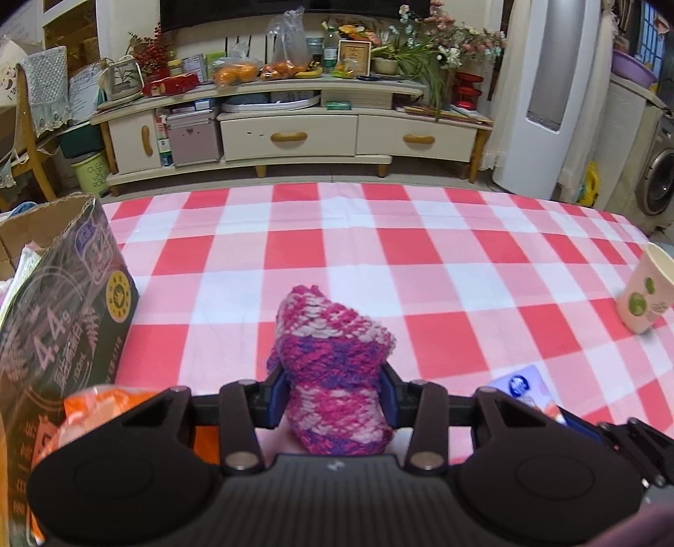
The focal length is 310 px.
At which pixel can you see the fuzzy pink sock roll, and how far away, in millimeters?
(333, 370), 115 millimeters

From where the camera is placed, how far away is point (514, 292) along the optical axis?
0.807ft

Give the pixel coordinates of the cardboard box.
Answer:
(63, 303)

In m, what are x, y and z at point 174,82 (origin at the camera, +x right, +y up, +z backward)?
(-0.595, 0.786, -0.852)

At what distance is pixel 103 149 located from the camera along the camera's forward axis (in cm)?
103.9

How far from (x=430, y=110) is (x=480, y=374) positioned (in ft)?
3.951

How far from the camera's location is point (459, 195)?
35.6 cm

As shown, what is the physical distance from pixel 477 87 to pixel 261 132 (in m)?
1.032

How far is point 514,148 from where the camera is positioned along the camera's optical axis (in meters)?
1.078

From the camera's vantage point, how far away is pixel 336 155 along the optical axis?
1.158 meters

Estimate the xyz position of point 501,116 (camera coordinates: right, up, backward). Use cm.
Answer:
(69.7, 75.1, -103.3)

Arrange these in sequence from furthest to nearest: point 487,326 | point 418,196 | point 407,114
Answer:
1. point 407,114
2. point 418,196
3. point 487,326

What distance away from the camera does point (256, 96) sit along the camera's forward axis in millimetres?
1008

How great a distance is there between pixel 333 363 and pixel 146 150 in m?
1.364

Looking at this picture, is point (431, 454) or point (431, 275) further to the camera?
point (431, 275)

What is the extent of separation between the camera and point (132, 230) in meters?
0.288

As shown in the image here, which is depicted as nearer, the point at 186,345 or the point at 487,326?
the point at 186,345

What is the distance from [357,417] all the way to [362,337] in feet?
0.102

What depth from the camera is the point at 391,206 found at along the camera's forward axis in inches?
12.87
